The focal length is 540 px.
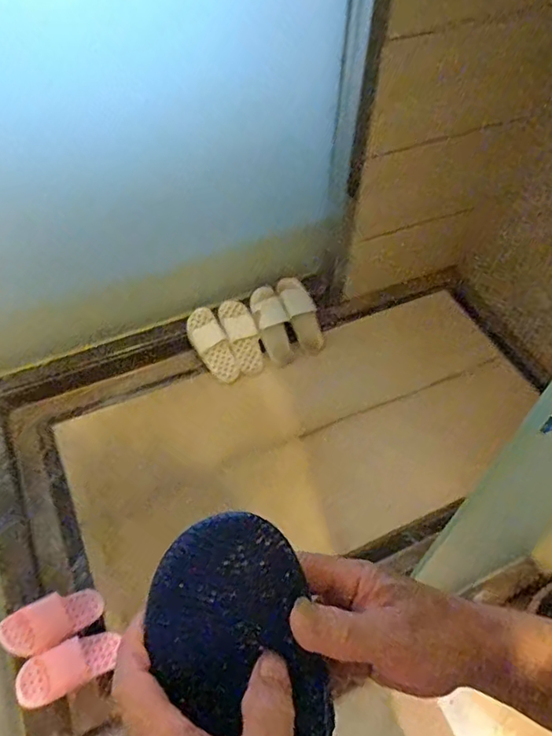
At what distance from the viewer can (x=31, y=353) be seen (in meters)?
1.699

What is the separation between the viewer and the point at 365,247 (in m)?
1.772

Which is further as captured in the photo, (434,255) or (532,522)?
(434,255)

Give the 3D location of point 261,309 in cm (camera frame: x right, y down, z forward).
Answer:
(-4.6, -18.4, 169.3)

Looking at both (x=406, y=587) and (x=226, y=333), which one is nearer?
(x=406, y=587)

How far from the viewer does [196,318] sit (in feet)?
5.492

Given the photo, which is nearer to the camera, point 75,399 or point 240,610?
point 240,610

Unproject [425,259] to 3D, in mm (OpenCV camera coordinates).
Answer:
(468, -342, 1689)

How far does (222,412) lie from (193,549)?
4.282 feet

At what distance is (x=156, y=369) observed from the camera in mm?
1668

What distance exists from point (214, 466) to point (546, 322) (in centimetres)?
110.7

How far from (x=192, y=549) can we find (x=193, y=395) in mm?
1322

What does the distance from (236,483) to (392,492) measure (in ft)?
1.526

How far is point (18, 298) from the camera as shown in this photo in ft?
5.543

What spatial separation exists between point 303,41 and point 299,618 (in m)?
1.581

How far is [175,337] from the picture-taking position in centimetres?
168.2

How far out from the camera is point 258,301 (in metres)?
1.688

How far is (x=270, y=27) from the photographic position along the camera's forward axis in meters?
1.447

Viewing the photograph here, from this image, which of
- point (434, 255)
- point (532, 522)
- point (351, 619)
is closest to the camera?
point (351, 619)

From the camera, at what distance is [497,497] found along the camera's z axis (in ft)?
4.342

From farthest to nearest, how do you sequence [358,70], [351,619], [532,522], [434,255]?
[434,255], [358,70], [532,522], [351,619]

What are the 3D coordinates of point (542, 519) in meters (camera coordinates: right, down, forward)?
(0.630, 0.358, 1.274)

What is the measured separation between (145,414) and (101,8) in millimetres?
1119
